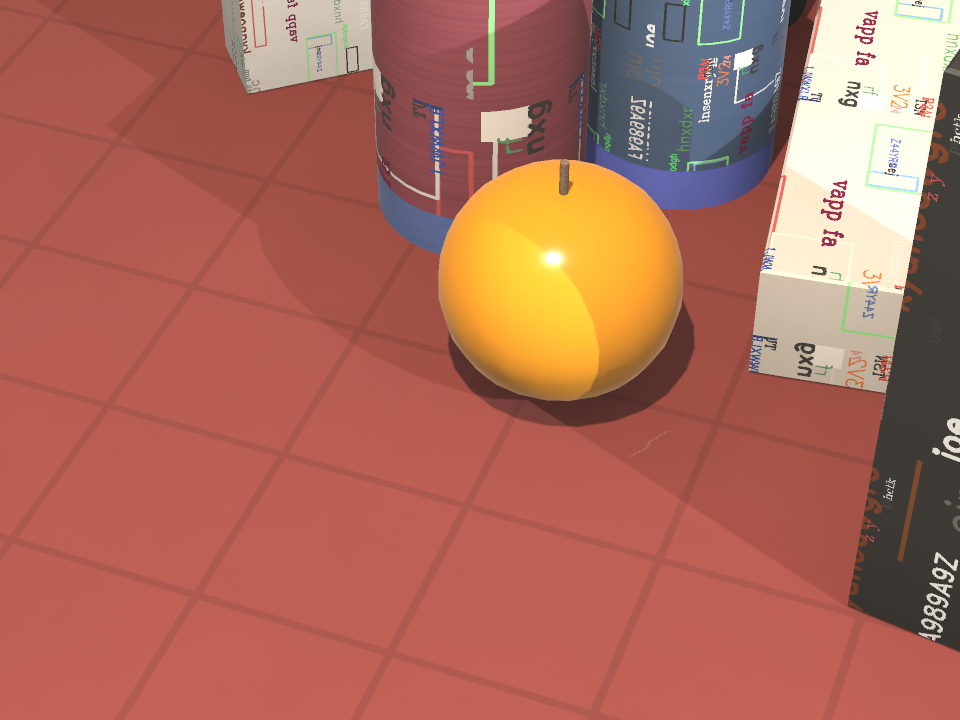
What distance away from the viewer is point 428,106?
24.22 inches

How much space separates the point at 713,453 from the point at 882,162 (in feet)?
0.332

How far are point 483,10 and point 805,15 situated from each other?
0.624 ft

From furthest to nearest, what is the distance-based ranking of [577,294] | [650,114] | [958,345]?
[650,114] → [577,294] → [958,345]

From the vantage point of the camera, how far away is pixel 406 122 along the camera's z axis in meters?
0.625

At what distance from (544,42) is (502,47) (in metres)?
0.013

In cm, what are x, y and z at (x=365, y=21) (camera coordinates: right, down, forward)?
(-3.7, -10.9, 70.5)

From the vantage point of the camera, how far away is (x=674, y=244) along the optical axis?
0.586m

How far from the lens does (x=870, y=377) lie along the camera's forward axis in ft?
1.984

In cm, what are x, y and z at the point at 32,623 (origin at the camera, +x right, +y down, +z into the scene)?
(-11.2, 6.6, 54.8)

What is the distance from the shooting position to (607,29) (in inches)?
25.01

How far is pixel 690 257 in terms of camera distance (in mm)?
651

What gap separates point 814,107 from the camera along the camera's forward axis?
0.641 meters

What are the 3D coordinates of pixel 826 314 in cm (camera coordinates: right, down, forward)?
(9.4, -1.2, 59.3)

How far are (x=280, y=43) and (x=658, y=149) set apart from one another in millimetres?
132

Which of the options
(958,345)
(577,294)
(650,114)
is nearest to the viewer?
(958,345)

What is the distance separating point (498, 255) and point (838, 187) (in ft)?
0.355

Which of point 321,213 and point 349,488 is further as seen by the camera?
point 321,213

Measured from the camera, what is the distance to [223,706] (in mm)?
529

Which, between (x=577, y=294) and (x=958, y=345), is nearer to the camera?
(x=958, y=345)

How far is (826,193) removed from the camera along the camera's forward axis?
0.612 m

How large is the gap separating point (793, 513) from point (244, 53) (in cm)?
24.2

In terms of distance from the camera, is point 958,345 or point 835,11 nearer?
point 958,345
